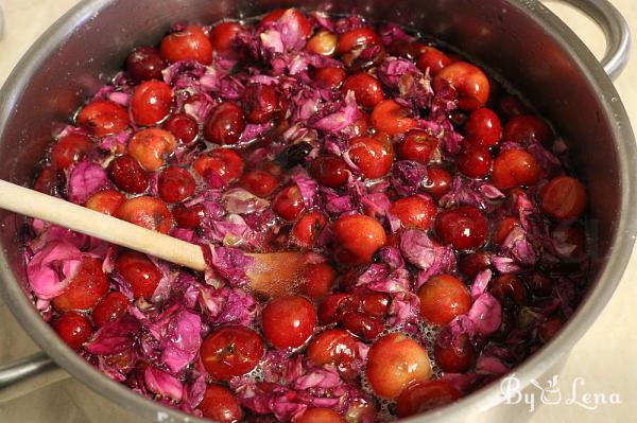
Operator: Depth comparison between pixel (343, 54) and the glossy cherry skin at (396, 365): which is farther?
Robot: Pixel (343, 54).
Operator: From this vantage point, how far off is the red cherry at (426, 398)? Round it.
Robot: Approximately 0.35 m.
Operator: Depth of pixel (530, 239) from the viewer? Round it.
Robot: Approximately 0.41 m.
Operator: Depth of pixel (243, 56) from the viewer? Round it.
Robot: Approximately 0.48 m.
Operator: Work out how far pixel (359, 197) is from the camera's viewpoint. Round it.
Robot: Approximately 0.42 m.
